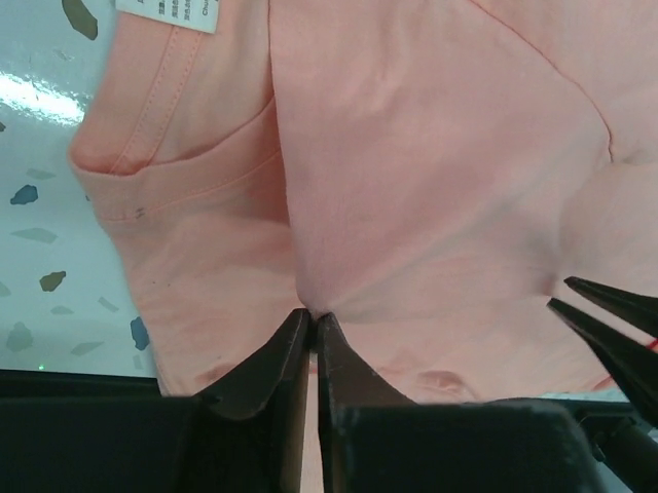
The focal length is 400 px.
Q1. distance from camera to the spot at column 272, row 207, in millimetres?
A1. 199 mm

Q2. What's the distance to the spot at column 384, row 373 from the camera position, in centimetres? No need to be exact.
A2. 29 cm

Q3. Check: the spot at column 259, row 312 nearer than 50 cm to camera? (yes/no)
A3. yes

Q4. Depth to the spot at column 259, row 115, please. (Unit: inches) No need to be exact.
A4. 7 in

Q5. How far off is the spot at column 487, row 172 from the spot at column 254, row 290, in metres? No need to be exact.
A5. 0.15 m

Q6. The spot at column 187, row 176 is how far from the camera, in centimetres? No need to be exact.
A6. 18 cm

